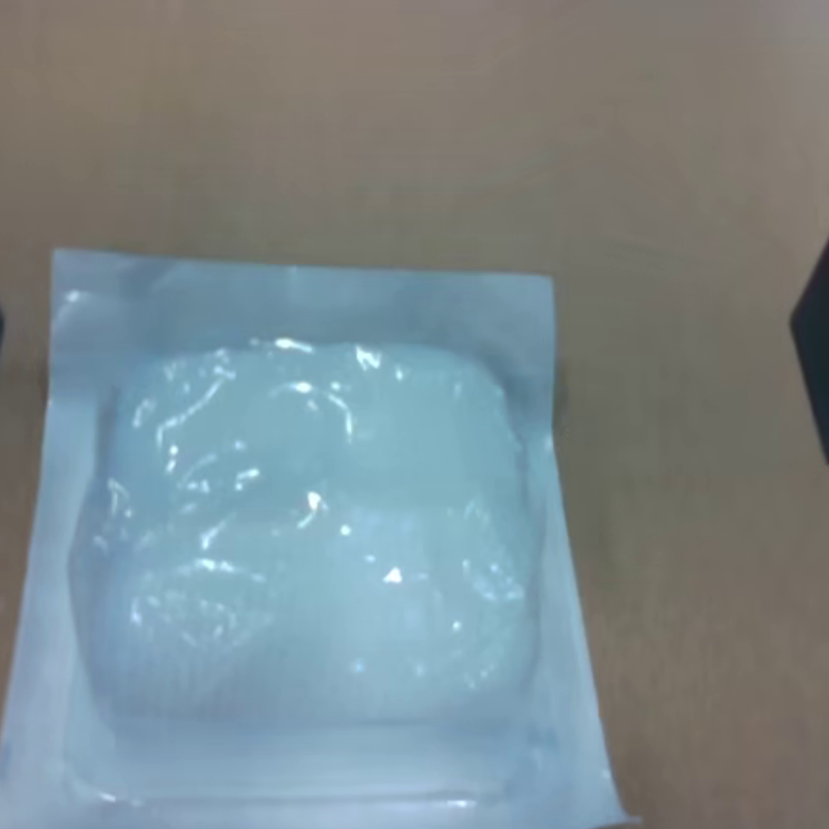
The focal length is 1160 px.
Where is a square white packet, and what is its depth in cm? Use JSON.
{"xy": [304, 648], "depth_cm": 12.0}
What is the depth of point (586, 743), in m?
0.14
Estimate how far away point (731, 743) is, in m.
0.15
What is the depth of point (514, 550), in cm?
12.9
